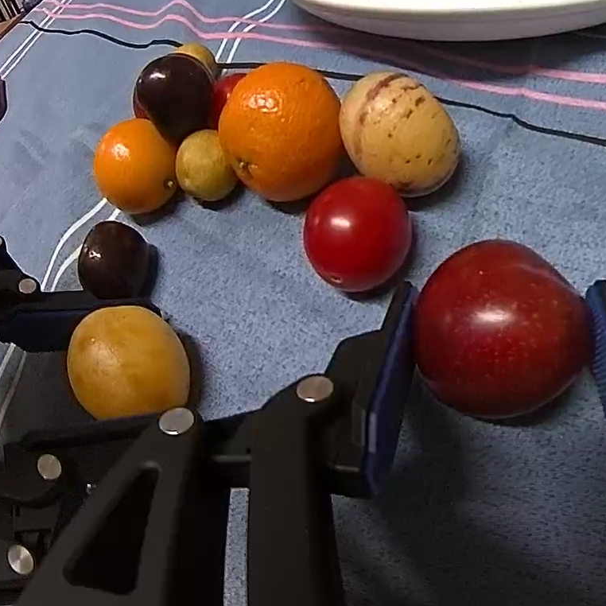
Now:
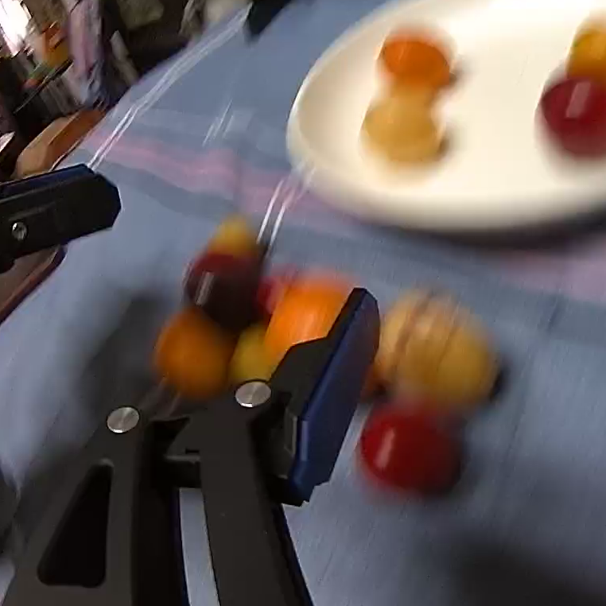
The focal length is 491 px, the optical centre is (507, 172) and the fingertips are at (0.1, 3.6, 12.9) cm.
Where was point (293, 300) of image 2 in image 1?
[245, 89]
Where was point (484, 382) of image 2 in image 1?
[446, 156]
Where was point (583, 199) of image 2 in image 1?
[545, 20]
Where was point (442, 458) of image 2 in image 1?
[399, 233]
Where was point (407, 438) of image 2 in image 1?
[364, 214]
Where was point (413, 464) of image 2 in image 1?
[369, 234]
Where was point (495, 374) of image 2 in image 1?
[457, 154]
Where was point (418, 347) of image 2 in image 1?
[379, 117]
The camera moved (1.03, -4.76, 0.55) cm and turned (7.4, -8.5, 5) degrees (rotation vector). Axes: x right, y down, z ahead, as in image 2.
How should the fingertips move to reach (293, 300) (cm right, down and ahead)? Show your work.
Same point in image 1: (245, 89)
Lens distortion: too large to triangulate
Estimated depth ≈ 15.0 cm
Right of the camera ≈ -7.2 cm
Down from the camera ≈ 4.3 cm
From the fingertips = (right, down, depth) - fingertips = (-7.2, 4.3, 15.0) - (0.1, 3.6, 12.9) = (-7.3, 0.7, 2.1) cm
Would the fingertips close on that exact spot? no
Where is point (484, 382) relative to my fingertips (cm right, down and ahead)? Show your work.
Same point in image 1: (446, 156)
Lens distortion: too large to triangulate
Estimated depth ≈ 14.1 cm
Right of the camera ≈ -0.7 cm
Down from the camera ≈ 6.5 cm
From the fingertips = (right, down, depth) - fingertips = (-0.7, 6.5, 14.1) - (0.1, 3.6, 12.9) = (-0.8, 2.9, 1.2) cm
Would the fingertips close on that exact spot? no
